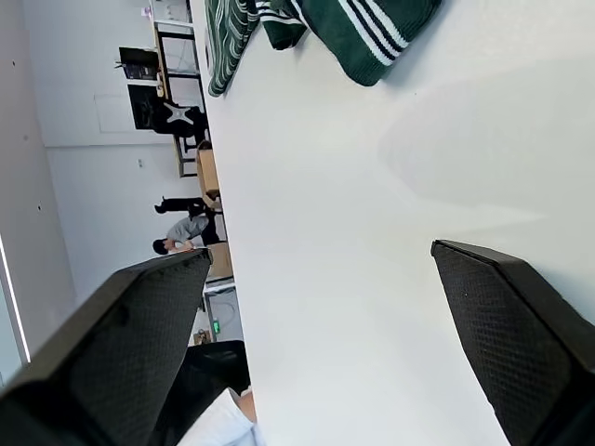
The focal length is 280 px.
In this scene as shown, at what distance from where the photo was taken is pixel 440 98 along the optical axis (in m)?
0.106

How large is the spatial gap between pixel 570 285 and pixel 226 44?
1.233ft

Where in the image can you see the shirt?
(363,28)

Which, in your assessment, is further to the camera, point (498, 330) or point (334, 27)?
point (334, 27)

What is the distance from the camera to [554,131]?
77 millimetres

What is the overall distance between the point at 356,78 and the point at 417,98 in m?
0.027

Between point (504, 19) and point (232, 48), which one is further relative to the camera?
point (232, 48)

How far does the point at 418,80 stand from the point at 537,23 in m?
0.042

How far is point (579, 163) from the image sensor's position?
0.242 feet

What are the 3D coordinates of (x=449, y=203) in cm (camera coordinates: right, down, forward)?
(5.5, -1.4, 10.9)

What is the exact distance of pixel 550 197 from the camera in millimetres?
81

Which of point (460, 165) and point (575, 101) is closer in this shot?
point (575, 101)

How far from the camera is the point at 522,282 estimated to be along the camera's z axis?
6.3cm

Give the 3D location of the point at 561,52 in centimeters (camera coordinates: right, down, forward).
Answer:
(6.7, -4.9, 7.2)

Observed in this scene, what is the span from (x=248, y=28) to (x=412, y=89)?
0.740ft

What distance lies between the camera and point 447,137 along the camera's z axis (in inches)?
4.17

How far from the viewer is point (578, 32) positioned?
68 mm

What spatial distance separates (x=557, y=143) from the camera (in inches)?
3.04
